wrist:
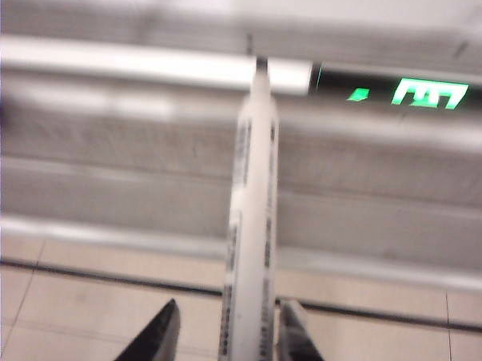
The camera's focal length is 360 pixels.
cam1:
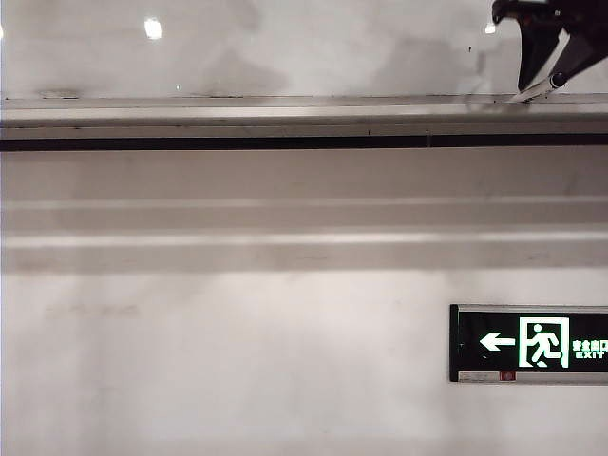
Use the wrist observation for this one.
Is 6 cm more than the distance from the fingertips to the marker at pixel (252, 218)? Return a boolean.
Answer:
True
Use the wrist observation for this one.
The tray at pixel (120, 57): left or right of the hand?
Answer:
Left
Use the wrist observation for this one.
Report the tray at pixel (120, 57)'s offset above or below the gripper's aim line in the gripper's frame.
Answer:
4.4 cm up
